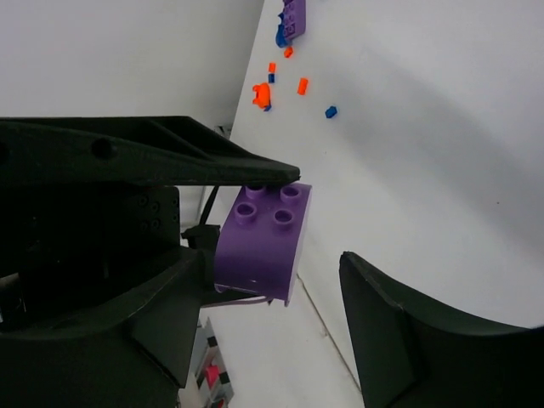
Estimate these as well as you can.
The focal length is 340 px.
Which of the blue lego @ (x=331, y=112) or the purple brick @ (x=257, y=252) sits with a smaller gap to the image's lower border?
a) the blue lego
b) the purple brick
b
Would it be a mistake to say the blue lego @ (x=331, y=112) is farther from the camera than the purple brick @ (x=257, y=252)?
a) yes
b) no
b
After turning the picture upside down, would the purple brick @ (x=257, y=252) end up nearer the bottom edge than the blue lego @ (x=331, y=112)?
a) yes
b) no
b
